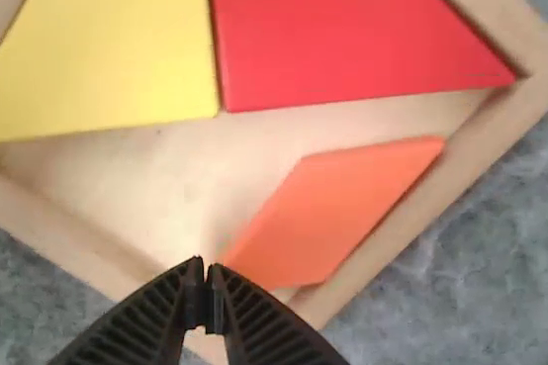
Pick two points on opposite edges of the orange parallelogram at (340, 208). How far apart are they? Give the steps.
Physical size ≈ 2.7 cm
Edge pixels: (294, 167), (368, 233)
Size in the image = √((368 - 294)² + (233 - 167)²) = 99 px
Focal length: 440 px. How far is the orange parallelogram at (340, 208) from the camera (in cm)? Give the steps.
Depth = focal length × physical size / size in the image = 440 × 2.7 / 99 = 12.0 cm
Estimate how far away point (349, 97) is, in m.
0.109
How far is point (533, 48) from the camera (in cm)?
10.4
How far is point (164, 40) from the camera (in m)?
0.103
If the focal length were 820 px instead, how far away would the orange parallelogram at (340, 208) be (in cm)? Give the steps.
Depth = focal length × physical size / size in the image = 820 × 2.7 / 99 = 22.4 cm
